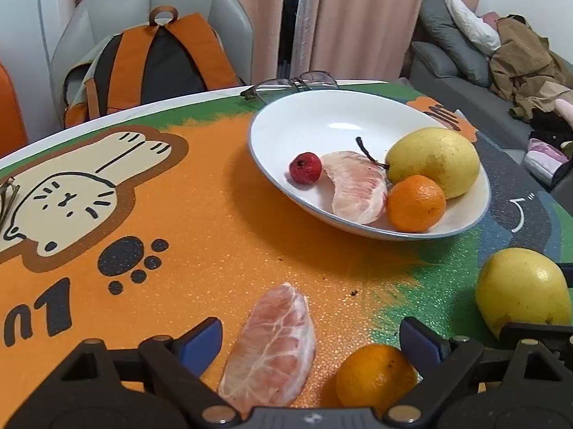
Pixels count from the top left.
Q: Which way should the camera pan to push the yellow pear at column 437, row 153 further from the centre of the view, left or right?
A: Left
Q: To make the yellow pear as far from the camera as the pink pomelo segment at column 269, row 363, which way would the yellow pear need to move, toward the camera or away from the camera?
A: Toward the camera
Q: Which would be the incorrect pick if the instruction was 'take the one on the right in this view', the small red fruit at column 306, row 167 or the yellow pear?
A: The small red fruit
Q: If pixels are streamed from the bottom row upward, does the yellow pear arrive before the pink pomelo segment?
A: No
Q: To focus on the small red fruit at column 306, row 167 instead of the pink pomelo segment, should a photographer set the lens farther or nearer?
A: Farther
